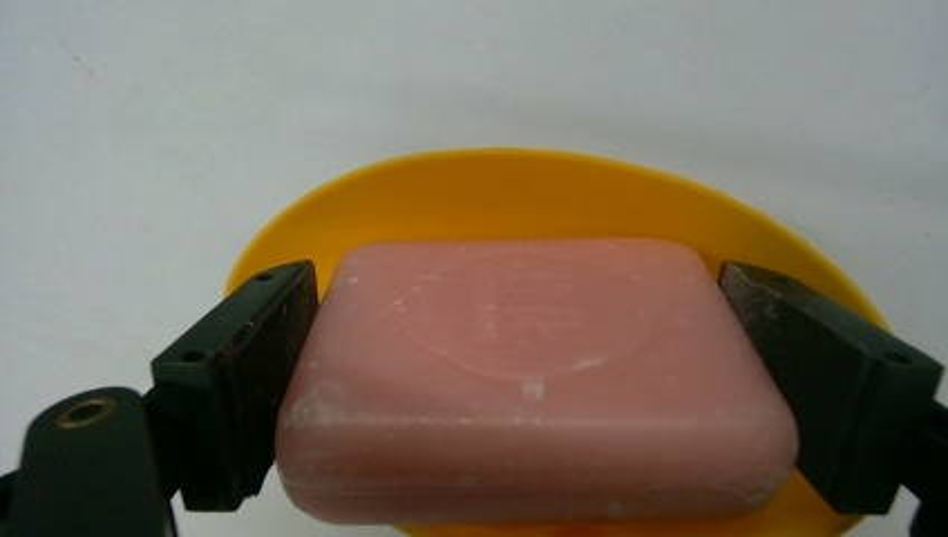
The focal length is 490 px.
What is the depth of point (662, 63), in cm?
16.4
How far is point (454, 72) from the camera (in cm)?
18.0
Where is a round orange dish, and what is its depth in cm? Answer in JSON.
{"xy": [537, 186], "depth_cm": 10.6}
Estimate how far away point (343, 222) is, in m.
0.115
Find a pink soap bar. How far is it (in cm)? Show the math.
Position in the image: (537, 370)
Endpoints: (292, 384), (768, 377)
Size in pixels = sqrt((768 - 292)**2 + (384 - 377)**2) = 476 px
Real size ~ 7.0 cm
Depth = focal length * real size / size in pixels = 490 * 7.0 / 476 = 7.2 cm
